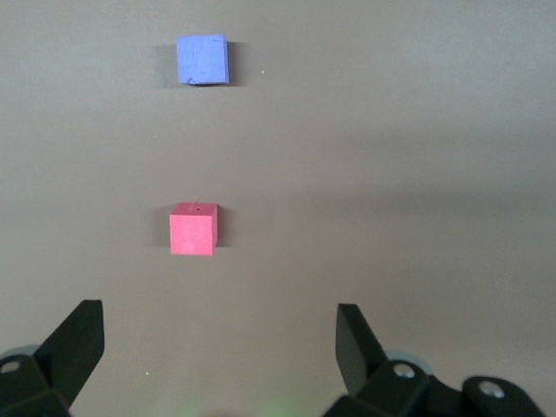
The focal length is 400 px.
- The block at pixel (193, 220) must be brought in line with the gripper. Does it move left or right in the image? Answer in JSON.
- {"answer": "right"}
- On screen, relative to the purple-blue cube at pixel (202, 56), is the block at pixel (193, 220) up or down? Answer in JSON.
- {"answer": "down"}
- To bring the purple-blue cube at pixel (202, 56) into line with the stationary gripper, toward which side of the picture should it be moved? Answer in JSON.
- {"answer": "right"}
